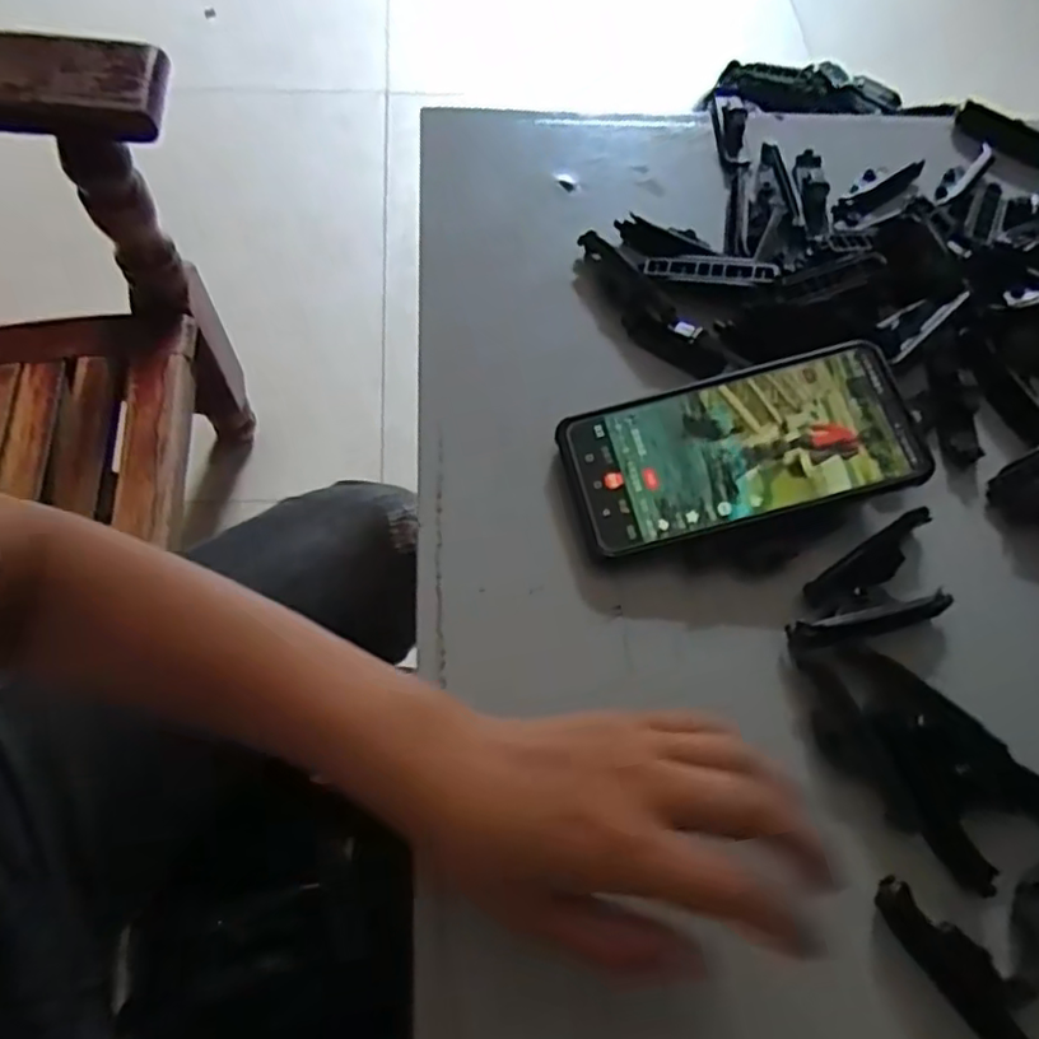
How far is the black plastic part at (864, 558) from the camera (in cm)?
38.1
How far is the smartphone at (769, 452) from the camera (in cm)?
38.5
